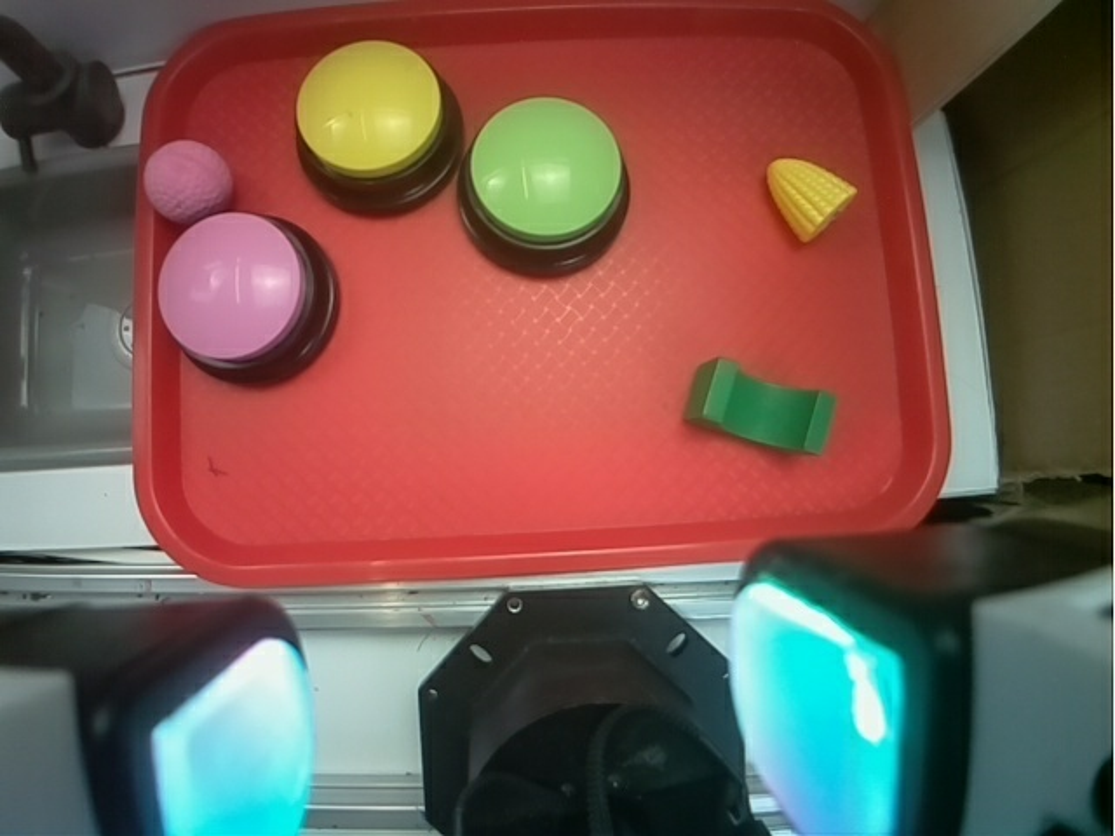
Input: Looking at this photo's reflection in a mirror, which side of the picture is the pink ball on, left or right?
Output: Right
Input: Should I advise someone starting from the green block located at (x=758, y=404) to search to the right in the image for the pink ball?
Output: No
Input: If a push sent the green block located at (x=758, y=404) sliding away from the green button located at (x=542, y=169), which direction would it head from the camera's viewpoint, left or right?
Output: Right
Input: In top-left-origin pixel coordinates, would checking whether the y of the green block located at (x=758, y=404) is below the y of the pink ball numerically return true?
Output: No
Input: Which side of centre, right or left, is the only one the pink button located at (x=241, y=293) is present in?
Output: Left
